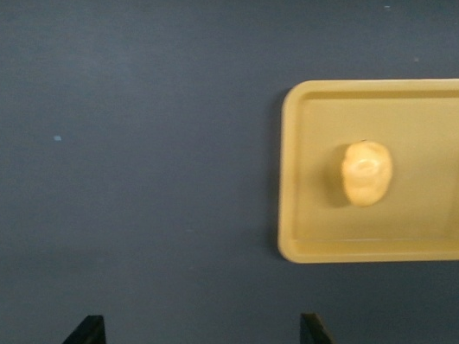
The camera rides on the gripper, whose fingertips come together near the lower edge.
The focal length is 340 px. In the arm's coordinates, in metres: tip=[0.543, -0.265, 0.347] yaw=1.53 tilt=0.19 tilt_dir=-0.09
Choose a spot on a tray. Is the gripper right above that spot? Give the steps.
Tray: at (301, 171)
Where the gripper would land: (220, 186)
Error right in the image ≈ 0.121 m
Error up in the image ≈ 0.022 m
Image right, in the arm's axes = (cos(yaw), sin(yaw)) = (cos(1.53), sin(1.53)) = (0.041, 0.999)
Image up, in the arm's axes = (-sin(yaw), cos(yaw)) = (-0.999, 0.041)
Move = error right * image right + error up * image up = 0.121 * (0.041, 0.999) + 0.022 * (-0.999, 0.041) = (-0.017, 0.122) m
Goal = tip + move = (0.543, -0.265) + (-0.017, 0.122) = (0.526, -0.143) m
Distance to move = sqrt((-0.017)^2 + 0.122^2) = 0.123 m
Lined up (within 0.02 m)? 0.123 >= 0.02, so no
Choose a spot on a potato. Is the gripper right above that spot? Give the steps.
Potato: at (366, 173)
Where the gripper would land: (220, 186)
Error right in the image ≈ 0.200 m
Error up in the image ≈ 0.026 m
Image right, in the arm's axes = (cos(yaw), sin(yaw)) = (cos(1.53), sin(1.53)) = (0.041, 0.999)
Image up, in the arm's axes = (-sin(yaw), cos(yaw)) = (-0.999, 0.041)
Move = error right * image right + error up * image up = 0.200 * (0.041, 0.999) + 0.026 * (-0.999, 0.041) = (-0.018, 0.201) m
Goal = tip + move = (0.543, -0.265) + (-0.018, 0.201) = (0.525, -0.064) m
Distance to move = sqrt((-0.018)^2 + 0.201^2) = 0.202 m
Lined up (within 0.02 m)? 0.202 >= 0.02, so no
